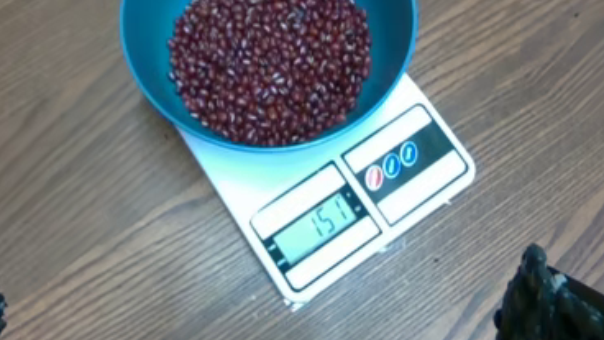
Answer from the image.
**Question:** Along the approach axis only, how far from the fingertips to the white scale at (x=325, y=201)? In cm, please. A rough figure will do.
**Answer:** About 21 cm.

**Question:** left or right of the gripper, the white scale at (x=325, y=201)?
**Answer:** Right.

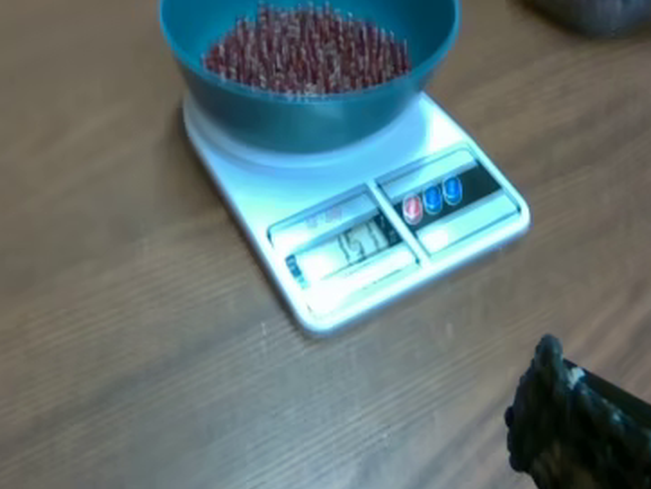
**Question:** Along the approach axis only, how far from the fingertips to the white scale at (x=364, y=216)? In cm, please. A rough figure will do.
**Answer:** About 22 cm.

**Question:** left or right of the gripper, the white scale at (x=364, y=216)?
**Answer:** Right.

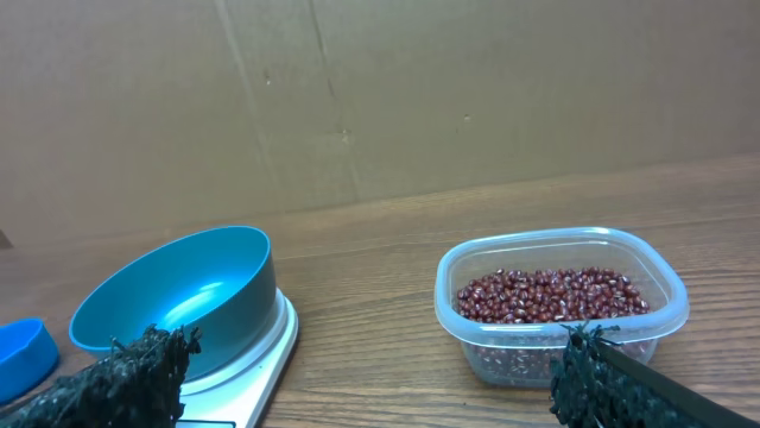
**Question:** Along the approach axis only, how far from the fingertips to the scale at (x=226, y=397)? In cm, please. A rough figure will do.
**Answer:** About 14 cm.

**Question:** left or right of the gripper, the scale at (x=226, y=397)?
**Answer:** Left.

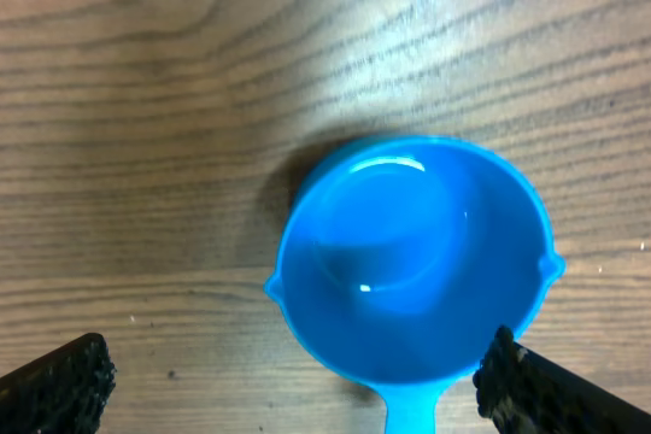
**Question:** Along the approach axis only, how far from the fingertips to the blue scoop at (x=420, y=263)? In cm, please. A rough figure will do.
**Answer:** About 7 cm.

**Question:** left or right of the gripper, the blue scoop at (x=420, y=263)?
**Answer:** Right.

